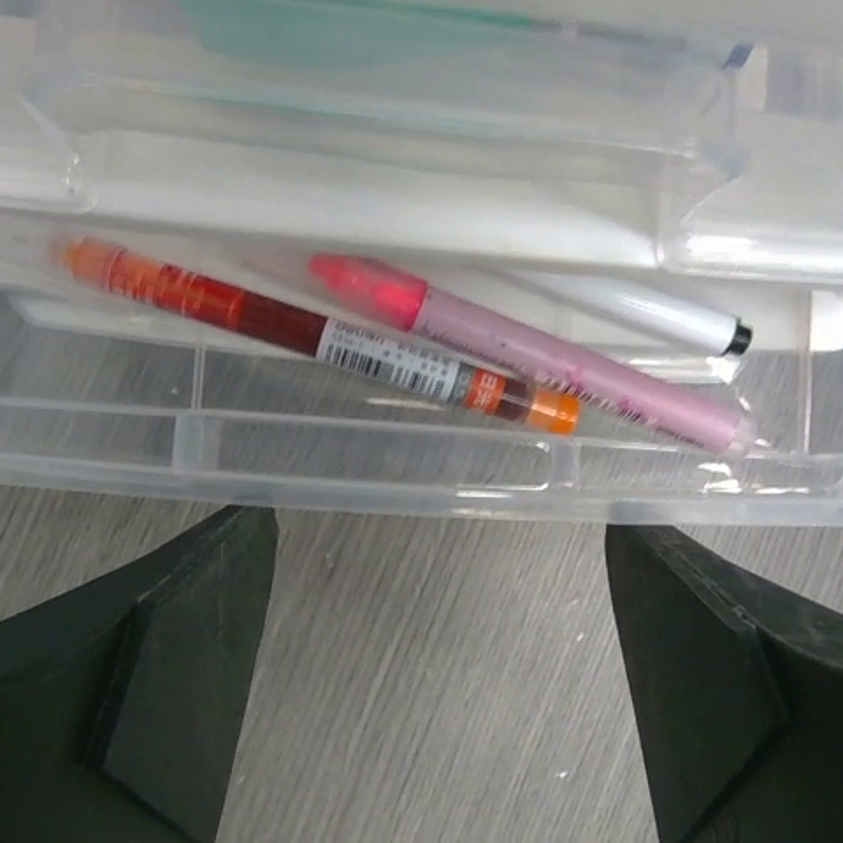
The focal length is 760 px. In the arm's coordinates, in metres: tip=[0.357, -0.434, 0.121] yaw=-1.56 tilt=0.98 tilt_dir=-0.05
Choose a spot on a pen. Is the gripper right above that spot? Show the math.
Pen: at (132, 276)
Spot straight below the gripper: (411, 512)
Error right in the image ≈ -0.062 m
Error up in the image ≈ 0.050 m
Image right, in the arm's axes = (cos(yaw), sin(yaw)) = (cos(-1.56), sin(-1.56)) = (0.011, -1.000)
Image up, in the arm's axes = (-sin(yaw), cos(yaw)) = (1.000, 0.011)
Move = error right × image right + error up × image up = -0.062 × (0.011, -1.000) + 0.050 × (1.000, 0.011) = (0.049, 0.063) m
Target = tip + move = (0.357, -0.434) + (0.049, 0.063) = (0.406, -0.371) m
Length of the move = √(0.049² + 0.063²) = 0.080 m
Lined up (within 0.02 m)? 0.080 ≥ 0.02, so no
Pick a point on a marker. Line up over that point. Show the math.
Marker: at (392, 297)
Spot straight below the gripper: (411, 512)
Error right in the image ≈ -0.009 m
Error up in the image ≈ 0.045 m
Image right, in the arm's axes = (cos(yaw), sin(yaw)) = (cos(-1.56), sin(-1.56)) = (0.011, -1.000)
Image up, in the arm's axes = (-sin(yaw), cos(yaw)) = (1.000, 0.011)
Move = error right × image right + error up × image up = -0.009 × (0.011, -1.000) + 0.045 × (1.000, 0.011) = (0.045, 0.009) m
Target = tip + move = (0.357, -0.434) + (0.045, 0.009) = (0.402, -0.425) m
Length of the move = √(0.045² + 0.009²) = 0.046 m
Lined up already (within 0.02 m)? 0.046 ≥ 0.02, so no
